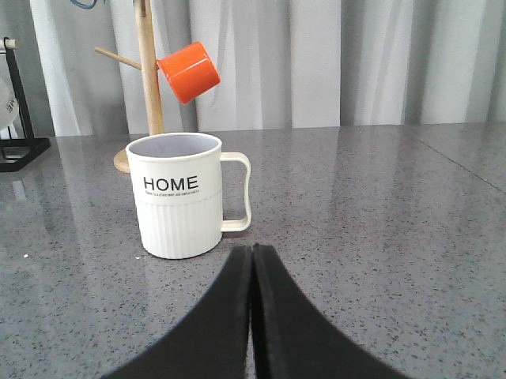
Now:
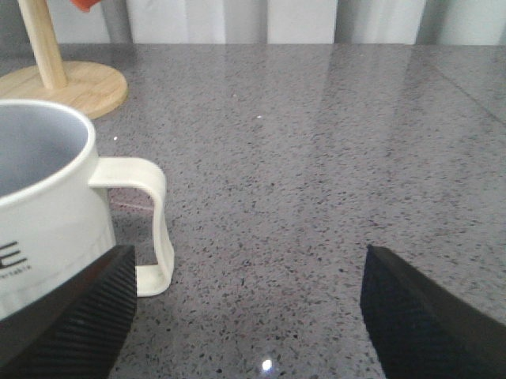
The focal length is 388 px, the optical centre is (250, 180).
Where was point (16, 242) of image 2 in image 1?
[196, 176]
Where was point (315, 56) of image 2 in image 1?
[326, 134]
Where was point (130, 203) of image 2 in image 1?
hidden
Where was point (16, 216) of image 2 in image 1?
[198, 163]
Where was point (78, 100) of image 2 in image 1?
hidden
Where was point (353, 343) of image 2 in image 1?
[351, 253]
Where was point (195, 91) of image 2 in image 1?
[246, 154]
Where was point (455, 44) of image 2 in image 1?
[431, 123]
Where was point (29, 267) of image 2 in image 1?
[198, 191]
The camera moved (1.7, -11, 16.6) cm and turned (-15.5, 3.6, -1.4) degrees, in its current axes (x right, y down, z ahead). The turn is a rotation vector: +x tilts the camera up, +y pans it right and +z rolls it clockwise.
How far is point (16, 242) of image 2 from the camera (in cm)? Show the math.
Same point in image 1: (196, 176)
Lens distortion: small
With the camera's turn undone = (196, 176) rotated by (15.5, -3.6, 1.4) degrees = (169, 66)
Parallax in y = 66 − 242 = -176 px
Pixels from centre = 66 − 180 = -114 px
Depth = (focal length × move down − pixels from centre × move ahead) ÷ parallax = (388 × (-11) − (-114) × 16.6) ÷ (-176) = (-4268 − (-1892.4)) ÷ (-176) = -2375.6 ÷ (-176) = 13.5 cm
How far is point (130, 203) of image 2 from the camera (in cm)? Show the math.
Same point in image 1: hidden, so can't triangulate
Estimated depth ≈ 26.9 cm
